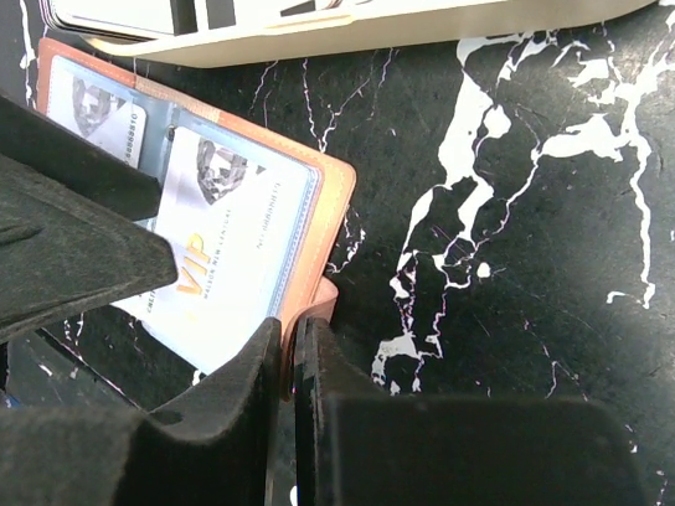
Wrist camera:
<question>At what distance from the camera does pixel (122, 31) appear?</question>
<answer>~14.3 centimetres</answer>
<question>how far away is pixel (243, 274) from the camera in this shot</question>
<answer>~18.2 centimetres</answer>
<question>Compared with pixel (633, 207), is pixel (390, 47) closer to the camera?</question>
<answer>no</answer>
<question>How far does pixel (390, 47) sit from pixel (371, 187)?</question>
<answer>~4.3 centimetres</answer>
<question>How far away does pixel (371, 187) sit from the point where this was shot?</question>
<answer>~16.2 centimetres</answer>
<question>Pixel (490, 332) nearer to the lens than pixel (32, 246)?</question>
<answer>no</answer>
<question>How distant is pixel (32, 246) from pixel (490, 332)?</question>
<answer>~13.0 centimetres</answer>
